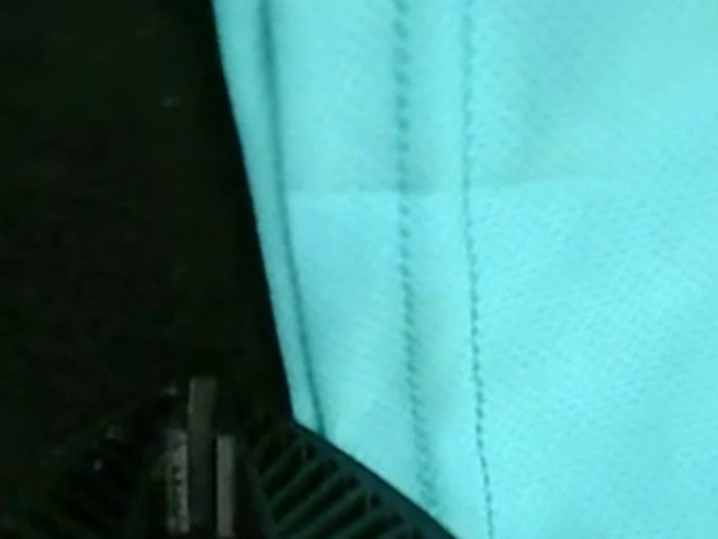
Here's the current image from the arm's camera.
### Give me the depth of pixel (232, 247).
Around 13.9 cm.

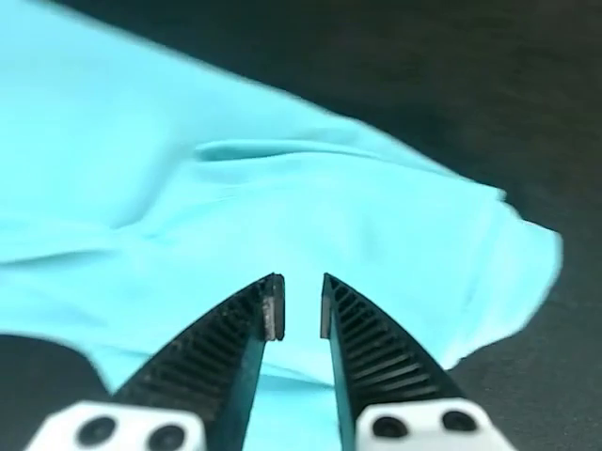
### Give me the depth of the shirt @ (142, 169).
Around 17.6 cm.

